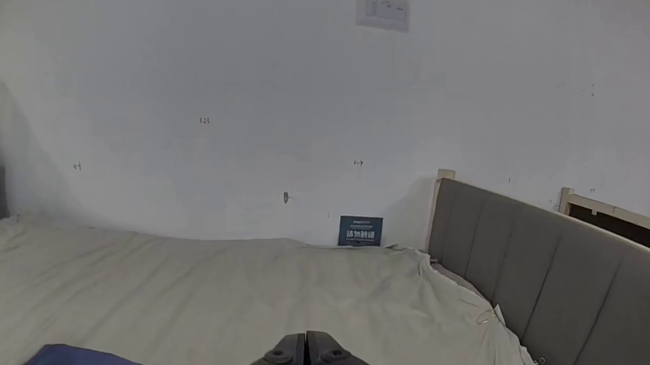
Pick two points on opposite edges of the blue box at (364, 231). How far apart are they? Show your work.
Real span: about 17.9 cm
Edge pixels: (339, 231), (381, 231)
Apparent span = 381 - 339 = 42 px
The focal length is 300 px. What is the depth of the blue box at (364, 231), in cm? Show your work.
Depth = focal length * real span / apparent span = 300 * 17.9 / 42 = 127.9 cm
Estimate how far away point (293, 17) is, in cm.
101.5
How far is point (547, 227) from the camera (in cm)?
50.2
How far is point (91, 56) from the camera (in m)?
0.985
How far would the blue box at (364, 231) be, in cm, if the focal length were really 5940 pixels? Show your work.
Depth = focal length * real span / apparent span = 5940 * 17.9 / 42 = 2531.6 cm
